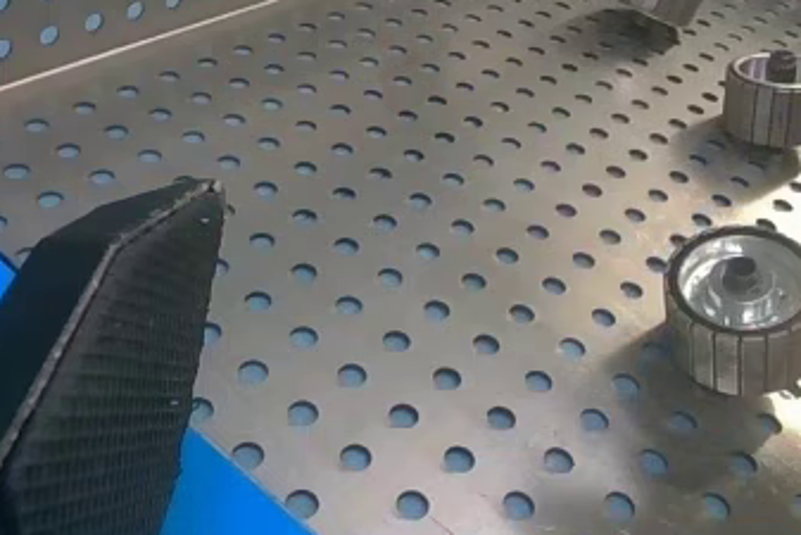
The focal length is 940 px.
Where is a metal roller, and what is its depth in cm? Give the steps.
Pixel: (776, 98)
Edges: (778, 51), (778, 148)
Size in the image = 148 - 51 = 97 px
Physical size: about 3.2 cm
Depth = focal length * physical size / size in the image = 940 * 3.2 / 97 = 31.0 cm
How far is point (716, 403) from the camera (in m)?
0.210
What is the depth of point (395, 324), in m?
0.213
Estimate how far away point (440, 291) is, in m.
0.225
